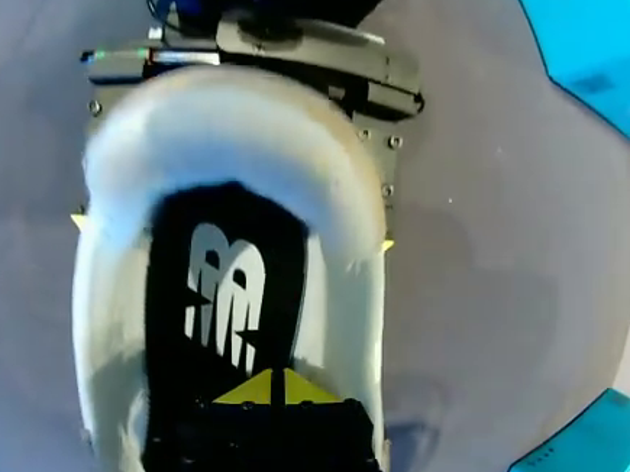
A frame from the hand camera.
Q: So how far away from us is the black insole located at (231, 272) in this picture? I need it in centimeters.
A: Around 10.7 cm.
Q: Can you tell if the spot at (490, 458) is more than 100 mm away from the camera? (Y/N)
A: Y.
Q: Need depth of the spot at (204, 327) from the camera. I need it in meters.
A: Around 0.105 m.
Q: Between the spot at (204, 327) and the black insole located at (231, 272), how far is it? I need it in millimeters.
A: Around 24 mm.
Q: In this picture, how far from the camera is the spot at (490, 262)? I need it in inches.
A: Around 7.2 in.
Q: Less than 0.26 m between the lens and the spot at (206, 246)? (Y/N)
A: Y.
